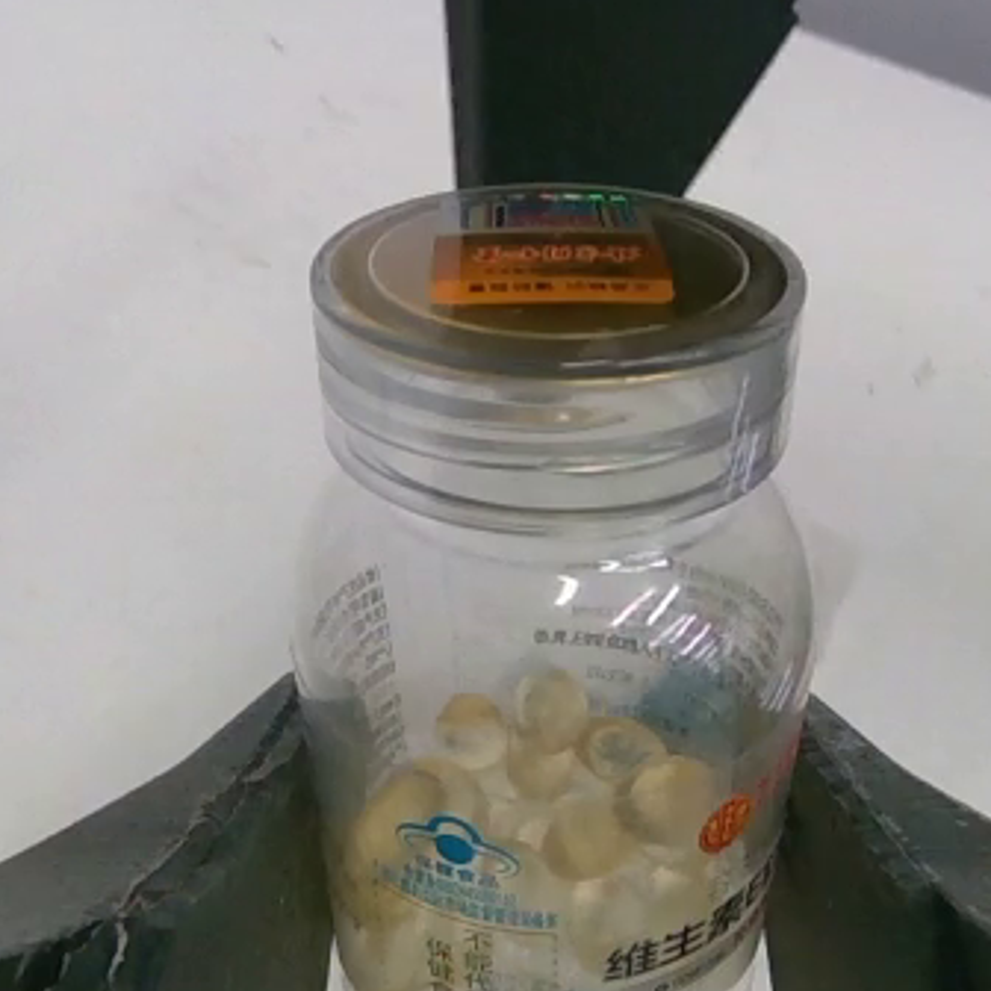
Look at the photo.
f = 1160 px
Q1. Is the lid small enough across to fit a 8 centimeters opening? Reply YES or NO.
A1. YES

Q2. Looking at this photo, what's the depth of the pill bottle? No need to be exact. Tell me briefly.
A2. 9 centimeters, roughly.

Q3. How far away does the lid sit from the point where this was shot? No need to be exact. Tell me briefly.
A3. 8 centimeters from the camera.

